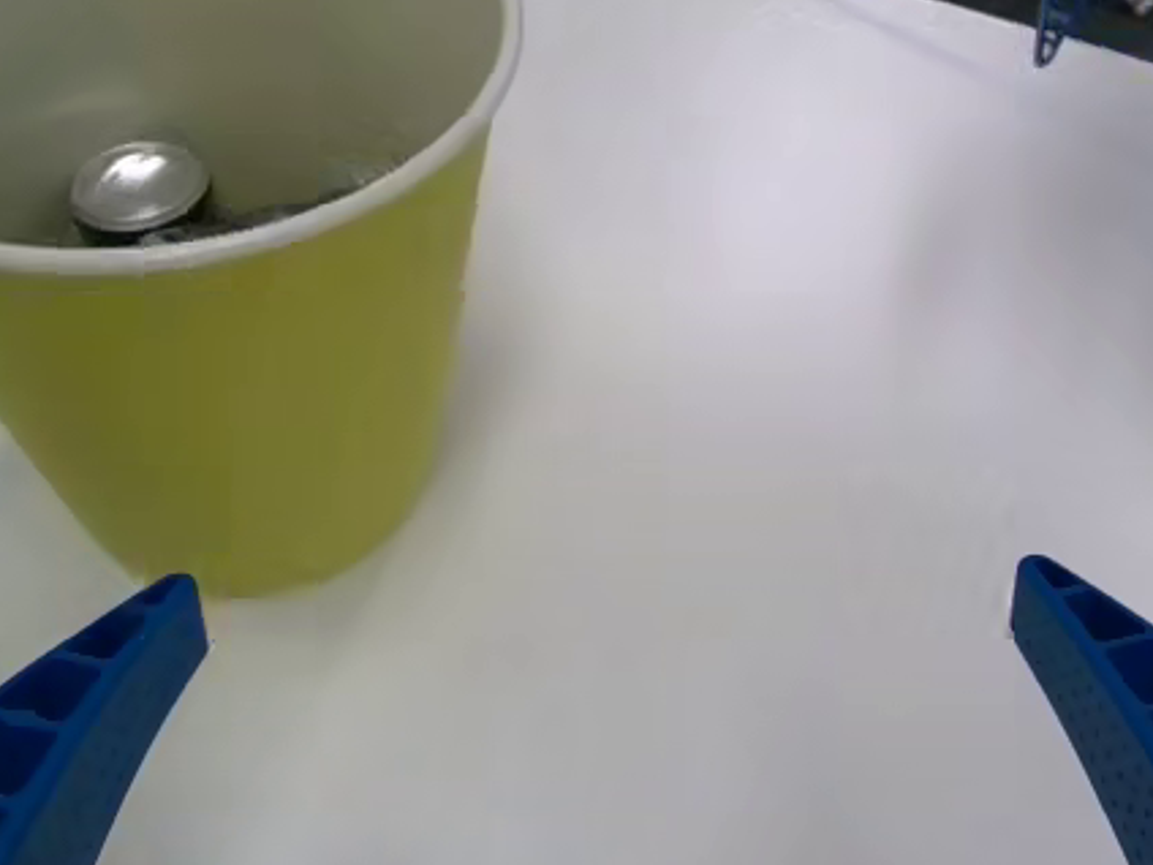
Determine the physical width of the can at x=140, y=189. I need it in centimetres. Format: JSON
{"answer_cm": 5.0}
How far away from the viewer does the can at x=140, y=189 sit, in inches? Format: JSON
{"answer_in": 16.1}
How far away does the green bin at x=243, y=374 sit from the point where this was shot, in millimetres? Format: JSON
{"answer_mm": 289}
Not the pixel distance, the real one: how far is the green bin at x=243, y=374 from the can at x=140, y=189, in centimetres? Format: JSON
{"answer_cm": 15.8}
